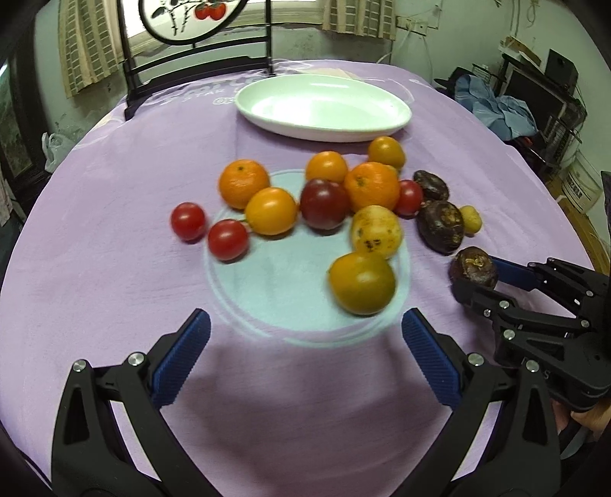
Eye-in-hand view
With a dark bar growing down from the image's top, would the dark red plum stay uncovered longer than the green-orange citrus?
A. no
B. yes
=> A.
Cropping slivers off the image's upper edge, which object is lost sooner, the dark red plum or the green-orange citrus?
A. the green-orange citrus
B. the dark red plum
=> B.
